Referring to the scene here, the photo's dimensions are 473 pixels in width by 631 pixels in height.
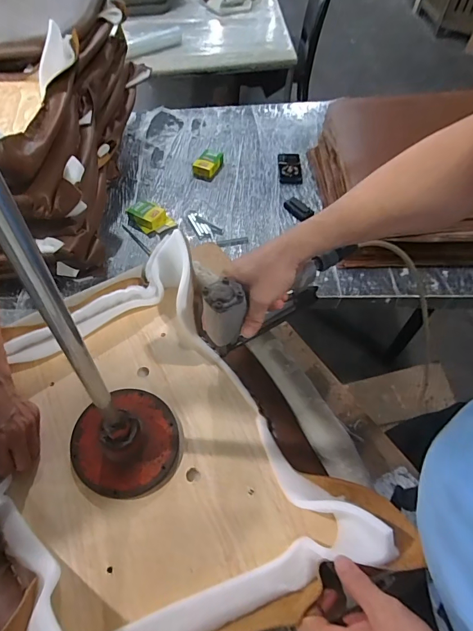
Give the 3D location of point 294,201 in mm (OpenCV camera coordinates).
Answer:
(177, -384, 1350)

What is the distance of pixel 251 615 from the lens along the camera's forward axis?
0.404 metres

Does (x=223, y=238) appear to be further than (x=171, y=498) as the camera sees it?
Yes

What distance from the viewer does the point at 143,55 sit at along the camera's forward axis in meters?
2.140

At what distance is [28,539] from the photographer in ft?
1.421

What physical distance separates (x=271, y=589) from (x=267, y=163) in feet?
4.408

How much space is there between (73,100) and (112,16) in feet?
1.455

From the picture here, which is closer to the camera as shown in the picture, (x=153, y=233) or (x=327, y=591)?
(x=327, y=591)

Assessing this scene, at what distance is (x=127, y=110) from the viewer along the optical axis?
1331mm

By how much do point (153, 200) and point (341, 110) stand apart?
0.665 metres

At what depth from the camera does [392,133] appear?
136.8cm

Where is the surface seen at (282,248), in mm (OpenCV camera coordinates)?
(49, -83, 487)

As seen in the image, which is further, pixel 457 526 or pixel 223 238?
pixel 223 238

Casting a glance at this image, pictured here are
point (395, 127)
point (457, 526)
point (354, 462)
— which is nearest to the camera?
point (457, 526)

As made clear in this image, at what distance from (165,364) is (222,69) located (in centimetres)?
229.7

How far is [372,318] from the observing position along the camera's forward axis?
1840mm

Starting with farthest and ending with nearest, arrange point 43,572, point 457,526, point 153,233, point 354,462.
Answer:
point 153,233
point 354,462
point 43,572
point 457,526

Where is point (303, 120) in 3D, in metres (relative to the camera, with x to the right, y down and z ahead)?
(0.249, -0.791, 1.637)

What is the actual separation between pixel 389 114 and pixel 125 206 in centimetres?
91.7

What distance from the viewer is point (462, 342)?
6.066 feet

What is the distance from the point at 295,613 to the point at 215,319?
32.2cm

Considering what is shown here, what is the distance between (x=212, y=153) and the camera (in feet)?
4.761

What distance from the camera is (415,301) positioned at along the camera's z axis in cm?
117.9
